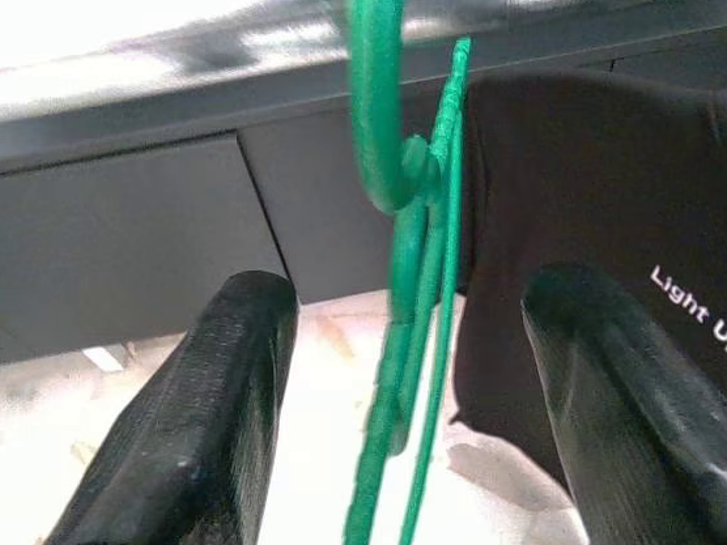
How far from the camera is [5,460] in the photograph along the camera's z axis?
3.152 feet

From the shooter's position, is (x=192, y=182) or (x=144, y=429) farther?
(x=192, y=182)

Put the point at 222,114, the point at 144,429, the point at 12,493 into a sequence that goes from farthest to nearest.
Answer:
the point at 12,493, the point at 222,114, the point at 144,429

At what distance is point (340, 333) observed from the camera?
3.358 feet

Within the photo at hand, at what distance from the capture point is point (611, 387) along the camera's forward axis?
0.220 ft

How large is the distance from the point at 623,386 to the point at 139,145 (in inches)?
20.57

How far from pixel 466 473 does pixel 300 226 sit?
0.497m

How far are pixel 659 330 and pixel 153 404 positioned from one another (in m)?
0.067

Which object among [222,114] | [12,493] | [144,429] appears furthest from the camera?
[12,493]

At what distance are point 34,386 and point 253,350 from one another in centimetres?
116.7

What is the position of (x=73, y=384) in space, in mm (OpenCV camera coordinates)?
(-553, 215, 1029)

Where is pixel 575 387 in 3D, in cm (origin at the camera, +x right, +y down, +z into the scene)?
(3.1, 1.7, 7.8)

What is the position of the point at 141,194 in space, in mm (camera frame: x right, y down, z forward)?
(-227, -81, 549)

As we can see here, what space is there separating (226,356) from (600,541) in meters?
0.057

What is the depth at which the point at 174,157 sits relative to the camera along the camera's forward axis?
0.517m

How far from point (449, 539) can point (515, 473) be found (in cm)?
14.5

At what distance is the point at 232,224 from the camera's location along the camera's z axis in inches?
23.94

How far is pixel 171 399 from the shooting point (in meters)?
0.062

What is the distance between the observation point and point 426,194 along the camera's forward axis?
95 mm

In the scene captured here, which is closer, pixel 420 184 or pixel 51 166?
pixel 420 184

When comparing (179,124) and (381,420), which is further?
(179,124)

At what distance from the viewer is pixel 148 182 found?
0.539m

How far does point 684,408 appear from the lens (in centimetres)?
6.0
